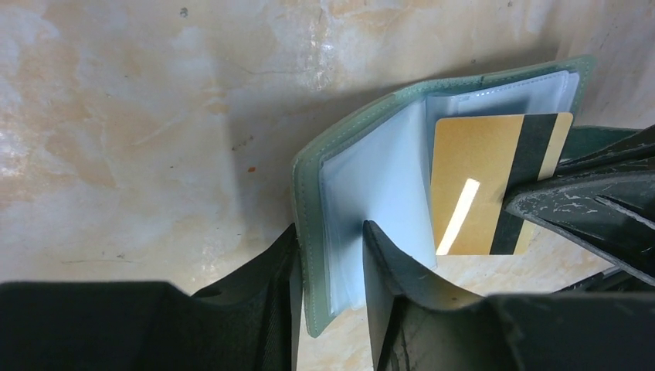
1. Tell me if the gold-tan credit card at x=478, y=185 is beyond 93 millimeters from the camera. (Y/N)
Y.
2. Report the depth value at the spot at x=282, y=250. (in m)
About 0.106 meters.
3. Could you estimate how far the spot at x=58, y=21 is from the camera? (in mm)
About 85 millimeters.
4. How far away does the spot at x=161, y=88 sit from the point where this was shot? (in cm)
About 10.2 centimeters.
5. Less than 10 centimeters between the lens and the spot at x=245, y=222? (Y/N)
N.
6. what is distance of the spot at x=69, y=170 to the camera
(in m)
About 0.103 meters.
